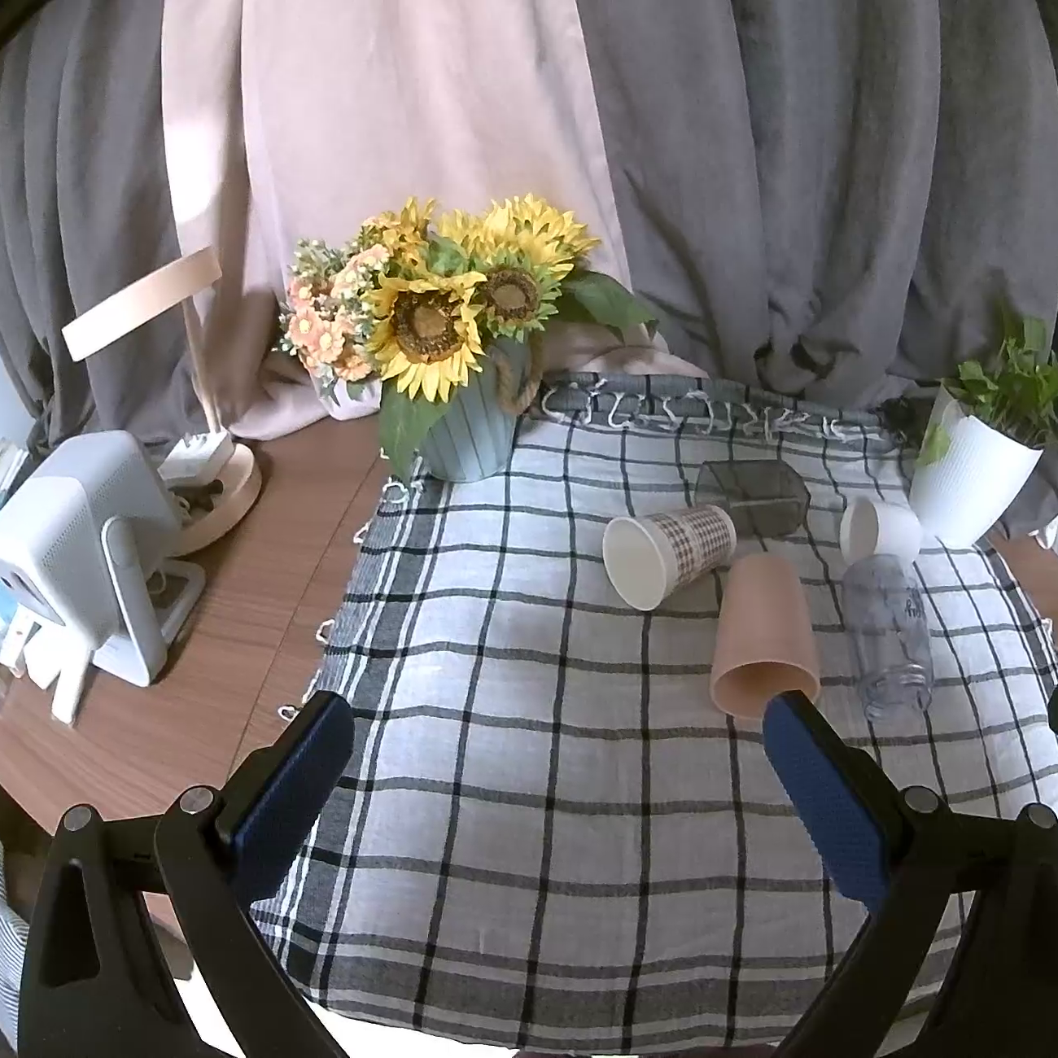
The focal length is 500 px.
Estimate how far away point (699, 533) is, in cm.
37.5
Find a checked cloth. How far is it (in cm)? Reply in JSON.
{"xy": [548, 850], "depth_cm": 26.4}
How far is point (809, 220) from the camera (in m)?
0.389
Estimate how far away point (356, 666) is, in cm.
34.9
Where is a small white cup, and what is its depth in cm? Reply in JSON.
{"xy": [656, 553], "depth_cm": 35.1}
